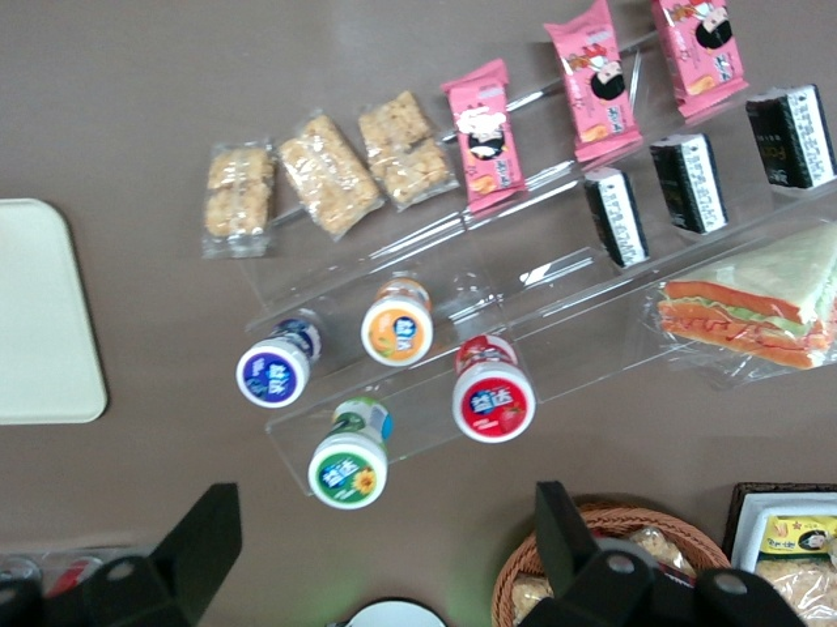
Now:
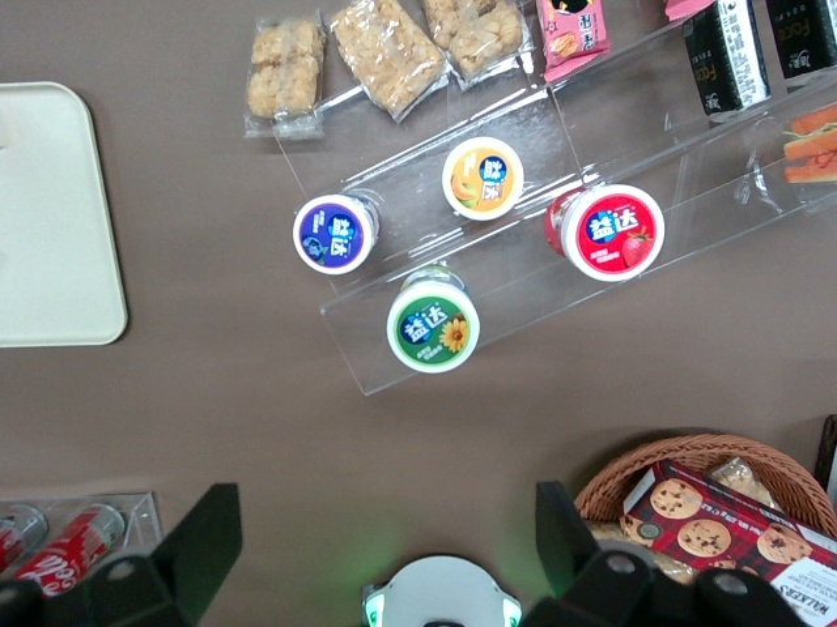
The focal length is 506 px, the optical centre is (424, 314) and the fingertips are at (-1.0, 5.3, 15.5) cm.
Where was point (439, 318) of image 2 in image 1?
[351, 469]
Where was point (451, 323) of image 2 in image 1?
[361, 473]
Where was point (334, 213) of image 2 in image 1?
[271, 360]
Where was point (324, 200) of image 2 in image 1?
[263, 349]
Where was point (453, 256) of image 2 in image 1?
[379, 383]
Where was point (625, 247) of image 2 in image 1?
[502, 418]
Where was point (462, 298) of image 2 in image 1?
[370, 452]
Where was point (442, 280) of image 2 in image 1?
[357, 431]
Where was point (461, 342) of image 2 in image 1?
[370, 487]
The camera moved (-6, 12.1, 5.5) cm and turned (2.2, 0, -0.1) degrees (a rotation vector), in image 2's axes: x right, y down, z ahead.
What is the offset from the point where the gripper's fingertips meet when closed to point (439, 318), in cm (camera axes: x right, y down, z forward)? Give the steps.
In image 1: (351, 469)
Lens distortion: small
With the camera's turn undone = (351, 469) rotated by (-2.2, 0, 0.1) degrees = (350, 490)
Parallax in y = 490 - 318 = 172 px
Pixels from centre = 490 - 314 = 176 px
Depth = (focal length * move down - pixels from centre * move ahead) / parallax = (506 * 12.1 - 176 * 5.5) / 172 = (6122.6 - 968) / 172 = 5154.6 / 172 = 30.0 cm
Right of the camera = (x - centre x) * depth / focal length = (439 - 424) * 30.0 / 506 = 0.9 cm
Down from the camera = (y - centre y) * depth / focal length = (318 - 314) * 30.0 / 506 = 0.2 cm
Offset = (right, down, depth) - fingertips = (0.9, 0.2, 30.0) - (-1.0, 5.3, 15.5) = (1.9, -5.1, 14.5) cm
Would closing now pinch that exact spot? no
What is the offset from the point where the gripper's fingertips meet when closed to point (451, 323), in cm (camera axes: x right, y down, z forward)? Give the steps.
In image 1: (361, 473)
Lens distortion: small
With the camera's turn undone = (361, 473) rotated by (-2.2, 0, 0.1) degrees = (360, 495)
Parallax in y = 495 - 323 = 172 px
Pixels from centre = 495 - 314 = 181 px
Depth = (focal length * move down - pixels from centre * move ahead) / parallax = (506 * 12.1 - 181 * 5.5) / 172 = (6122.6 - 995.5) / 172 = 5127.1 / 172 = 29.8 cm
Right of the camera = (x - centre x) * depth / focal length = (451 - 424) * 29.8 / 506 = 1.6 cm
Down from the camera = (y - centre y) * depth / focal length = (323 - 314) * 29.8 / 506 = 0.5 cm
Offset = (right, down, depth) - fingertips = (1.6, 0.5, 29.8) - (-1.0, 5.3, 15.5) = (2.6, -4.8, 14.3) cm
Would closing now pinch that exact spot? no
